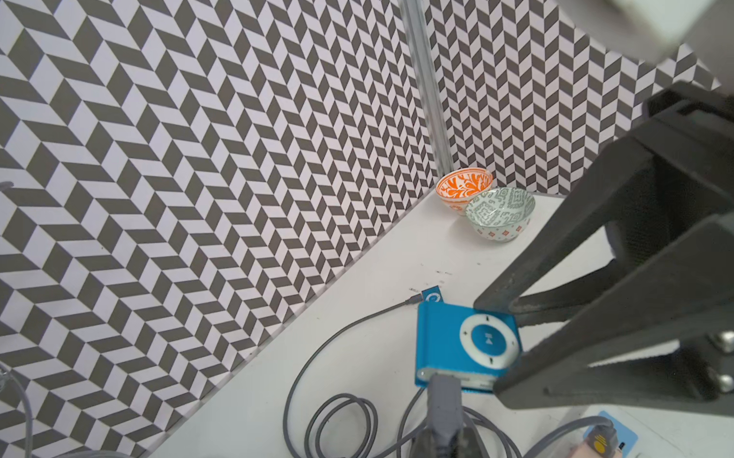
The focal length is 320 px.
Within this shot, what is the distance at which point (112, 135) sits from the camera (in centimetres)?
42.4

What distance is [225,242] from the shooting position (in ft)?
1.687

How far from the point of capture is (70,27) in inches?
15.55

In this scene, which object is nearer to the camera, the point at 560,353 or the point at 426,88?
the point at 560,353

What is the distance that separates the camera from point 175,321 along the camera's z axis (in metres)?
0.487

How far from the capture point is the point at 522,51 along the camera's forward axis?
57.4 cm

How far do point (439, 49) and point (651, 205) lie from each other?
689 millimetres

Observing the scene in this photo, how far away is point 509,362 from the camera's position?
10.9cm

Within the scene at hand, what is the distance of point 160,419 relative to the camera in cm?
48.8

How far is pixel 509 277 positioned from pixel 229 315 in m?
0.498

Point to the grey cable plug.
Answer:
(443, 401)

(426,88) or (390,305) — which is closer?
(390,305)

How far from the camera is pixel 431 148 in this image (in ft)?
2.563

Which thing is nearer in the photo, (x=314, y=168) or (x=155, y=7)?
(x=155, y=7)

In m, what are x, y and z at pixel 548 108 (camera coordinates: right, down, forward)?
(0.352, -0.217, 0.587)

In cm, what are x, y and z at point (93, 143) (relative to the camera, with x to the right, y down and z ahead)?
(-28.0, -8.1, 41.5)

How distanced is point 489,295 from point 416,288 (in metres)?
0.396

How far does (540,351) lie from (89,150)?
480 mm
